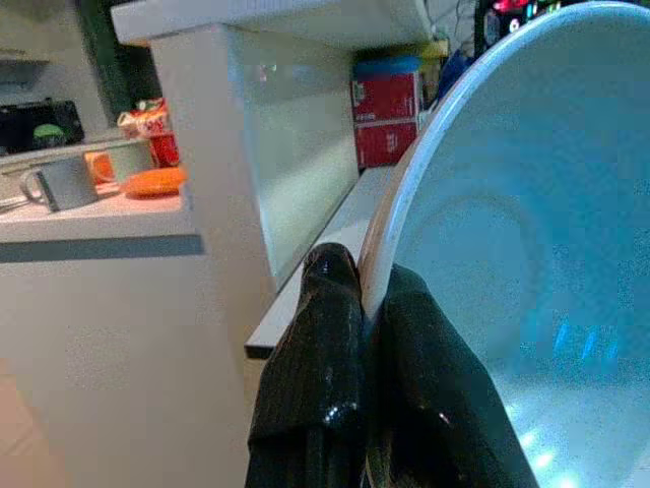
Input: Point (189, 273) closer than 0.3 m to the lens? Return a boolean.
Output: false
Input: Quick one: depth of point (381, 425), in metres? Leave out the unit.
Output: 0.066
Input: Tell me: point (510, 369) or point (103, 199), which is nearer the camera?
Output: point (510, 369)
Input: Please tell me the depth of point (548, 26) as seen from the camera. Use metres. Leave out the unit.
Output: 0.080
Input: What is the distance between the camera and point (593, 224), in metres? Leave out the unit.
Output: 0.143
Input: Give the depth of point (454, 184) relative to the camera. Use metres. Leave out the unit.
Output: 0.123
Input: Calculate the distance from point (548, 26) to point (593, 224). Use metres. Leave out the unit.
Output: 0.087
